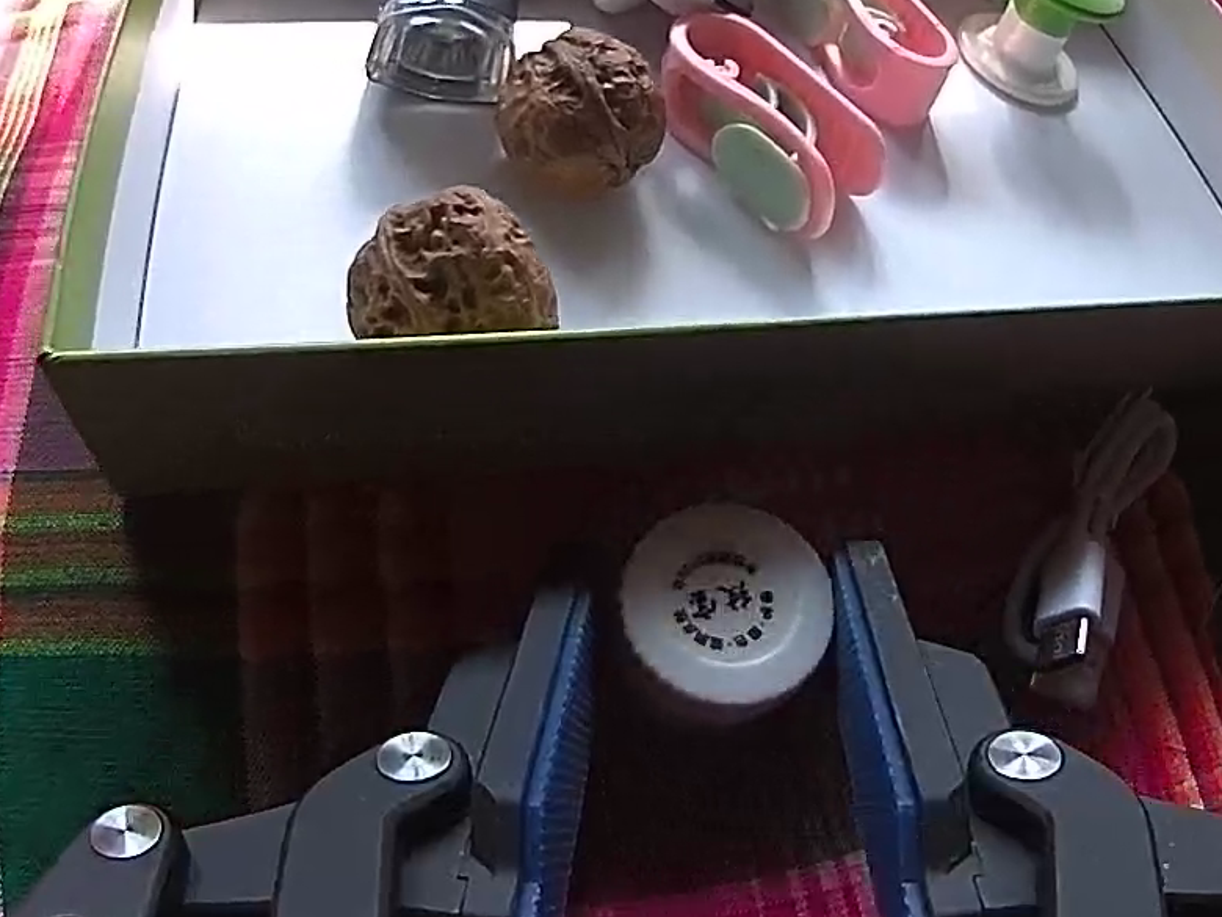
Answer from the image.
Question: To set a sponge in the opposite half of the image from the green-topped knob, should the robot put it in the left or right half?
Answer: left

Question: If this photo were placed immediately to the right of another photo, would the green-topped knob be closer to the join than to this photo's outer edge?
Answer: no

